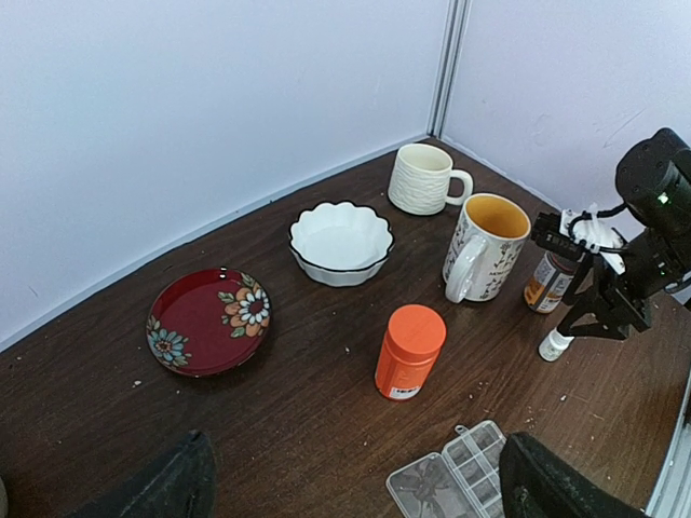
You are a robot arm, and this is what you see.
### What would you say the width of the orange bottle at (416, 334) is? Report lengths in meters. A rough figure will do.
0.05 meters

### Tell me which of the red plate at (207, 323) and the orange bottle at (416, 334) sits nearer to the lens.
the orange bottle

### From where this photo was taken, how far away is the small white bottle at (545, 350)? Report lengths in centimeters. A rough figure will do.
40 centimeters

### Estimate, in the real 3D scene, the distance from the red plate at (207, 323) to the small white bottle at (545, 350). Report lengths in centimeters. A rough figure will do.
42 centimeters

